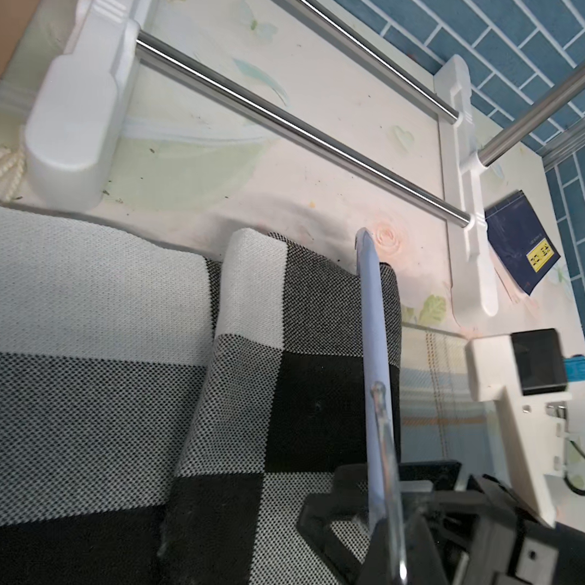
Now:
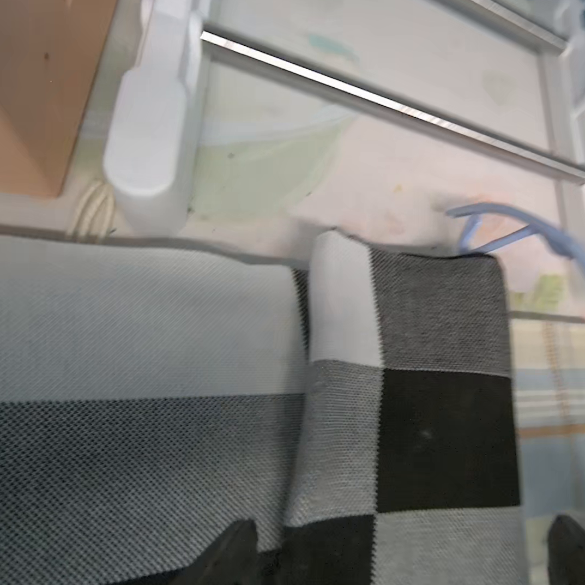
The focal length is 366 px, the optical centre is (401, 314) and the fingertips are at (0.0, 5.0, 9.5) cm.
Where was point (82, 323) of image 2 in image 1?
out of view
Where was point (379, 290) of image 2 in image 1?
[290, 283]
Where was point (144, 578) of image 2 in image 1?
[22, 524]
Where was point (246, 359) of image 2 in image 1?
[152, 330]
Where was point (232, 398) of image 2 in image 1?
[134, 364]
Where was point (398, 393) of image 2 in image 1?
[295, 371]
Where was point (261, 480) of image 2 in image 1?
[156, 440]
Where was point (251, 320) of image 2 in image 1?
[160, 297]
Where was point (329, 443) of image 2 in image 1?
[226, 406]
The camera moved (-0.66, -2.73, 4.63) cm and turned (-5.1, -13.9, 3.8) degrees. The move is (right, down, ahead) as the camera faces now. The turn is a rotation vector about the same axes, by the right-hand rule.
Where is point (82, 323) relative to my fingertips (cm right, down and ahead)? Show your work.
Match in image 1: out of view, so can't triangulate
Estimated depth ~ 17.7 cm
Right of the camera = (x - centre x) * depth / focal length = (82 - 401) * 17.7 / 366 = -15.4 cm
Down from the camera = (y - centre y) * depth / focal length = (323 - 314) * 17.7 / 366 = 0.4 cm
From the fingertips = (right, down, depth) - fingertips = (-15.4, 0.4, 17.7) - (0.0, 5.0, 9.5) = (-15.4, -4.6, 8.2) cm
Between the fingers? no
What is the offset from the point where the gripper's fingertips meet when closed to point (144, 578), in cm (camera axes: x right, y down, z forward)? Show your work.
Match in image 1: (22, 524)
Lens distortion: small
Corrected for the turn = (22, 524) rotated by (5.1, 13.9, -3.8) degrees = (192, 468)
Shift in y = 468 - 578 = -110 px
Pixels from centre = 468 - 314 = 154 px
Depth = (focal length * move down - pixels from centre * move ahead) / shift = (366 * (-2.73) - 154 * 4.63) / (-110) = (-999.18 - 713.02) / (-110) = -1712.2 / (-110) = 15.6 cm
Right of the camera ~ -11.0 cm
Down from the camera ~ 10.5 cm
From the fingertips = (right, down, depth) - fingertips = (-11.0, 10.5, 15.6) - (0.0, 5.0, 9.5) = (-11.0, 5.5, 6.1) cm
Between the fingers? no
